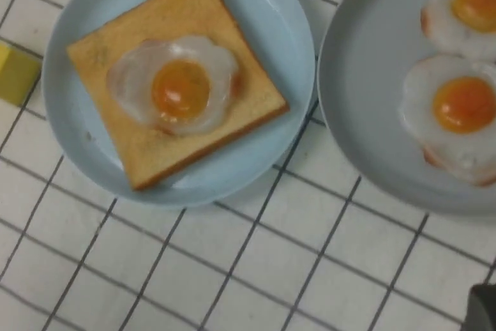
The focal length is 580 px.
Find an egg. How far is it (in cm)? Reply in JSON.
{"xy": [173, 84], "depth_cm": 37.2}
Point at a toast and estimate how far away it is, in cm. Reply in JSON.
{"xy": [156, 151], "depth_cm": 37.9}
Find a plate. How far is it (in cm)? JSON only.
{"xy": [78, 126], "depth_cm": 40.8}
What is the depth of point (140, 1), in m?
0.41
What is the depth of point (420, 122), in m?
0.37
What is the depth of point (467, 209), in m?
0.35
